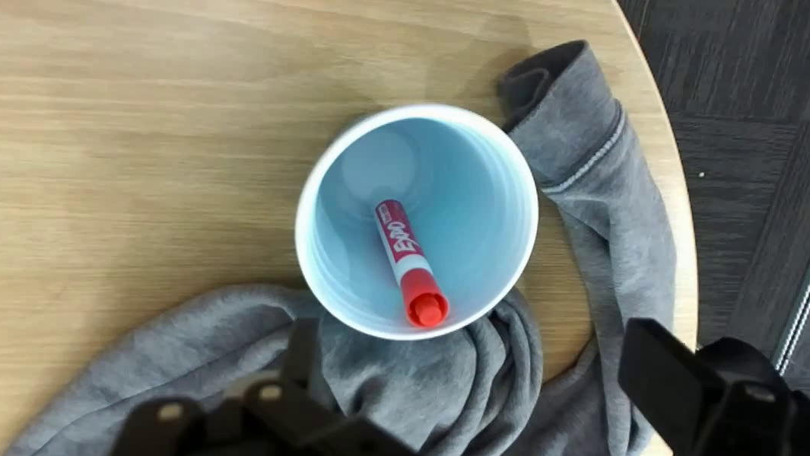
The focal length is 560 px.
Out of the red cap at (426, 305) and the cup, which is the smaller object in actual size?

The red cap.

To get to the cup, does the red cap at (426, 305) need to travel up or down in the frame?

Up.

